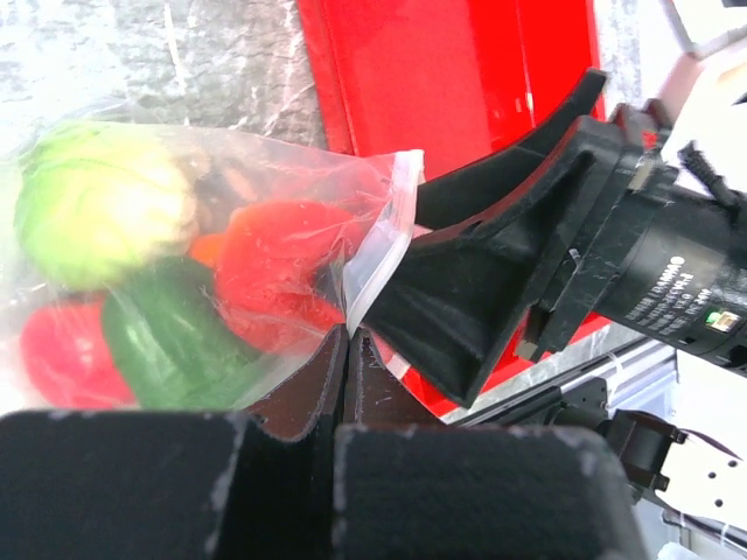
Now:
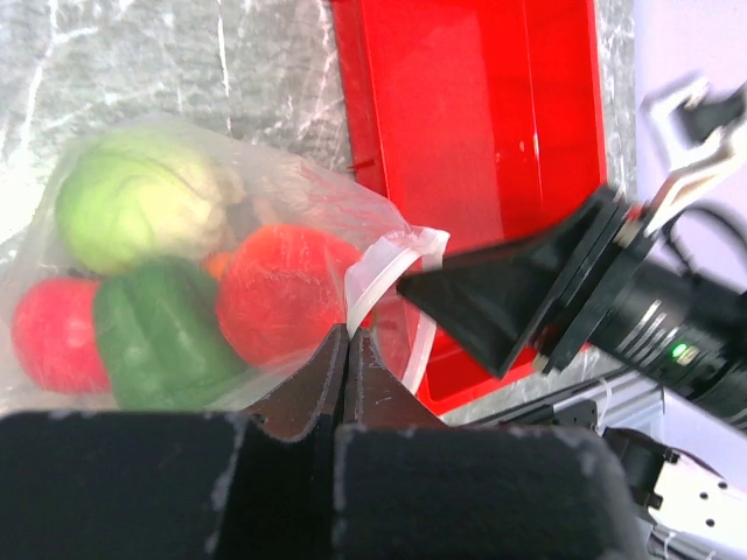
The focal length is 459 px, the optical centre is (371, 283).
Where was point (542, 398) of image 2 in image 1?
[549, 380]
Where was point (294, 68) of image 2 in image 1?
[256, 55]
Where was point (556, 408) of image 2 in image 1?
[563, 390]
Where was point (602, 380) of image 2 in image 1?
[612, 356]
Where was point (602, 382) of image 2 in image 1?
[612, 357]
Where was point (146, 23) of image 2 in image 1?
[82, 21]
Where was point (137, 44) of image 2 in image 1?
[74, 46]
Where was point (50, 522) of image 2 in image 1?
on the gripper
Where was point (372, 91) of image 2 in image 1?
[339, 78]
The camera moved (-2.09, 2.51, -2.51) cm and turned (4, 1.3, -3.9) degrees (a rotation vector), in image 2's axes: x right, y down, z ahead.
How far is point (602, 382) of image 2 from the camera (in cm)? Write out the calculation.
In image 1: (612, 357)
Lens distortion: small
Without the rotation = (612, 357) rotated by (-4, -1.3, 3.9) degrees = (596, 405)
Disparity in y = 405 - 382 = 23 px
Pixels from centre = 405 - 283 = 122 px
Depth = (focal length · move down - pixels from centre · move ahead) / disparity = (459 · 2.51 - 122 · (-2.51)) / 23 = (1152.09 - (-306.22)) / 23 = 1458.31 / 23 = 63.4 cm
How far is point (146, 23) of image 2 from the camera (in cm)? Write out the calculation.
In image 1: (82, 21)
Lens distortion: small
Without the rotation = (82, 21) rotated by (-4, -1.3, 3.9) degrees = (96, 40)
Disparity in x = 96 - 146 = -50 px
Pixels from centre = 96 - 371 = -275 px
Depth = (focal length · move right - pixels from centre · move ahead) / disparity = (459 · (-2.09) - (-275) · (-2.51)) / (-50) = (-959.31 - 690.25) / (-50) = -1649.56 / (-50) = 33.0 cm
